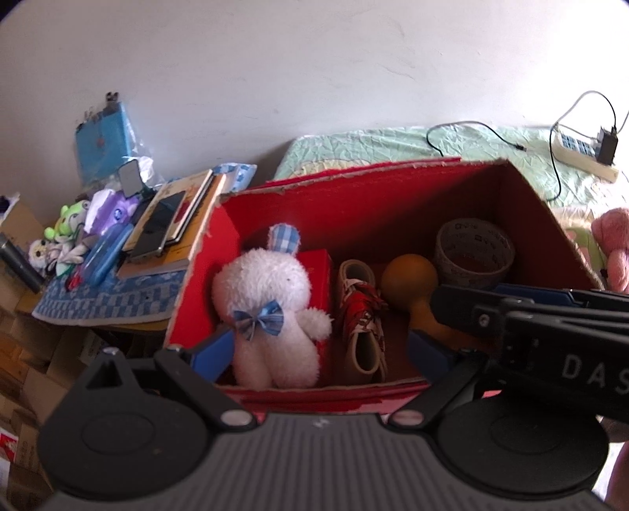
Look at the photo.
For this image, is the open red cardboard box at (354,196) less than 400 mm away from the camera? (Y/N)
Y

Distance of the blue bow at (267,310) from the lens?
212 mm

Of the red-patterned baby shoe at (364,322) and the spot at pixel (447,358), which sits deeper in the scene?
the red-patterned baby shoe at (364,322)

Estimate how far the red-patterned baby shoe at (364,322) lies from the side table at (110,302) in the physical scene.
435 mm

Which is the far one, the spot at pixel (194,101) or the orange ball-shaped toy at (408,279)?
the spot at pixel (194,101)

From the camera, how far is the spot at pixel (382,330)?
266 mm

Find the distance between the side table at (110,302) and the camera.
400 mm

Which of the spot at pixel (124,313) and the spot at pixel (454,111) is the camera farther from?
the spot at pixel (454,111)

